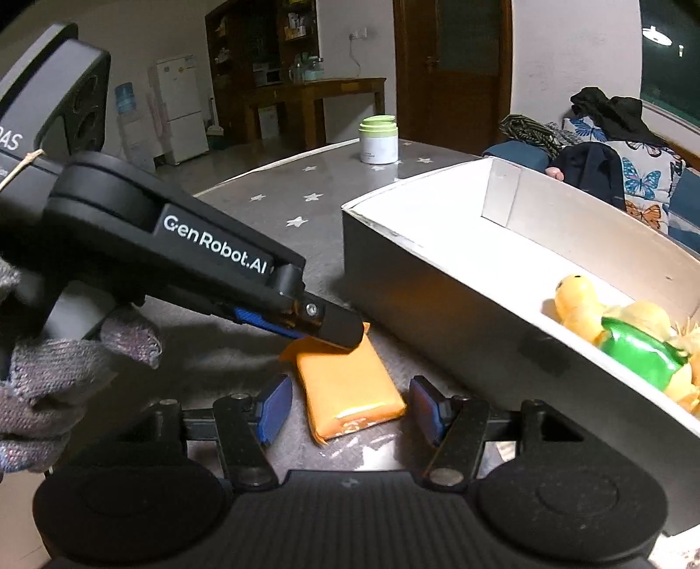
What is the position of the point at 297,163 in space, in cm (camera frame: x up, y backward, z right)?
(24.1, -52.1, -8.9)

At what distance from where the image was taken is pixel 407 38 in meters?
1.681

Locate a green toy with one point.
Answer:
(638, 355)

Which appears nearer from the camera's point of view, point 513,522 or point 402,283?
point 513,522

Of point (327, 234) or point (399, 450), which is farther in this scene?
point (327, 234)

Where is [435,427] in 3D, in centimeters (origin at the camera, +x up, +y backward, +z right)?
(-3.9, -9.4, 2.7)

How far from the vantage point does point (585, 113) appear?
1.067m

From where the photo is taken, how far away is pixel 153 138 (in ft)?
10.967

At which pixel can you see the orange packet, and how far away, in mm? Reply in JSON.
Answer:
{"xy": [350, 389], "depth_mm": 139}

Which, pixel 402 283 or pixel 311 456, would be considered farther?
pixel 402 283

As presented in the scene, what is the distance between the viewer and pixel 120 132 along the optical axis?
2.943 metres

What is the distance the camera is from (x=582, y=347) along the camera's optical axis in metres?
0.101

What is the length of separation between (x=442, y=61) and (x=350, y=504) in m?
2.555

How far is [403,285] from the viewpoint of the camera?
0.173 metres

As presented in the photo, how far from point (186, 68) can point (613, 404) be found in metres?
4.737

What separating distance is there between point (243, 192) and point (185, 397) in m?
0.338

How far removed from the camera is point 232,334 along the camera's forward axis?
0.216 meters

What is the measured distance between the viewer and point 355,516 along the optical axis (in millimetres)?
46

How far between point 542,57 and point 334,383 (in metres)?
2.066
